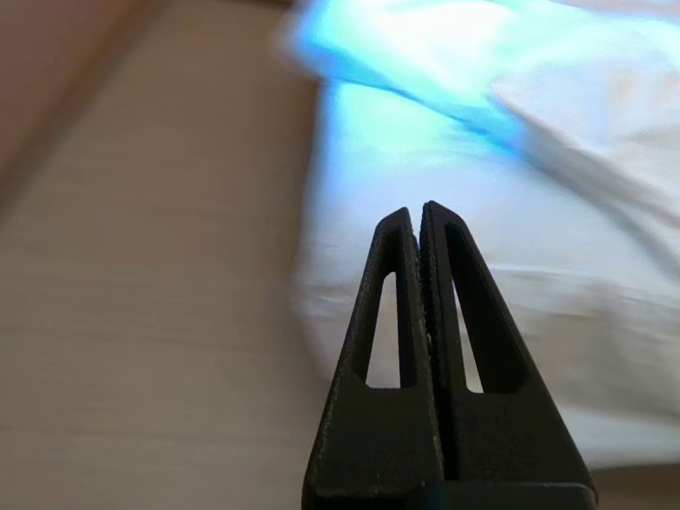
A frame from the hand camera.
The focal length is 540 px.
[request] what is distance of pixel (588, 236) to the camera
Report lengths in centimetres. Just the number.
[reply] 56.0
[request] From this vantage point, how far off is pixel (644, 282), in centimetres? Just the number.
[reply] 54.8
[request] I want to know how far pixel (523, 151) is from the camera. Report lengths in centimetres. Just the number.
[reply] 61.7
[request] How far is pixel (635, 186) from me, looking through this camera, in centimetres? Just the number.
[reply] 53.8
